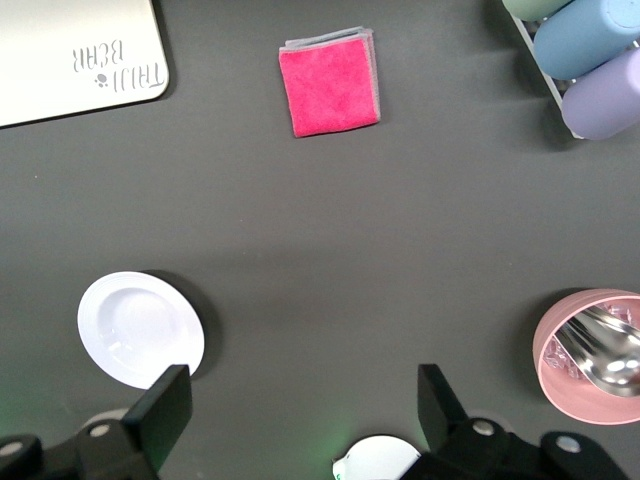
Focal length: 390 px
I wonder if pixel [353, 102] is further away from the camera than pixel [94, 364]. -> No
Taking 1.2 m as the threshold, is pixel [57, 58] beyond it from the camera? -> No
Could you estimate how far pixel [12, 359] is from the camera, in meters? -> 0.733 m
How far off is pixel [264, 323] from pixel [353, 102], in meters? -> 0.374 m
